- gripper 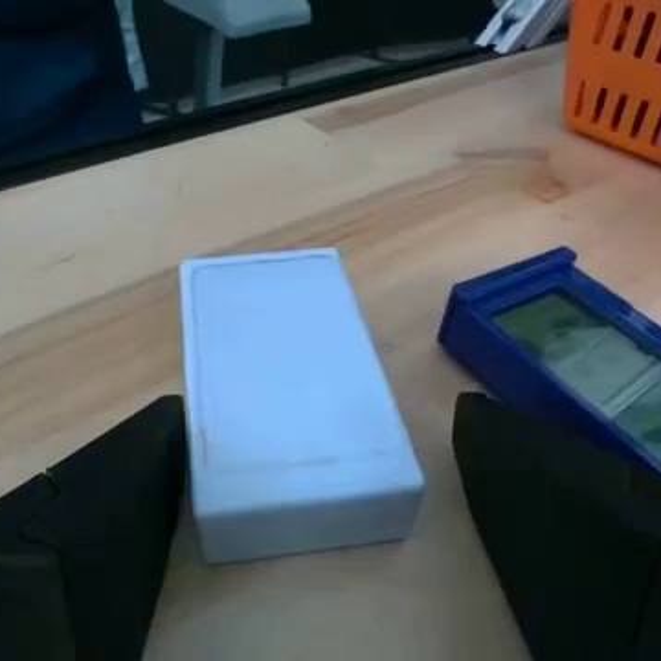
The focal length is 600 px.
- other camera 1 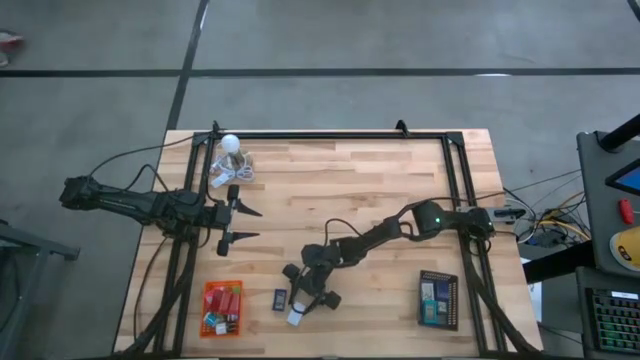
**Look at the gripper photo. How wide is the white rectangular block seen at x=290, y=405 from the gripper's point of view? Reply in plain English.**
The width of the white rectangular block seen at x=290, y=405 is 3.3 centimetres.

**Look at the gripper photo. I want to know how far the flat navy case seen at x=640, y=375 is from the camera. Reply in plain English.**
The distance between the lens and the flat navy case seen at x=640, y=375 is 10.8 centimetres.

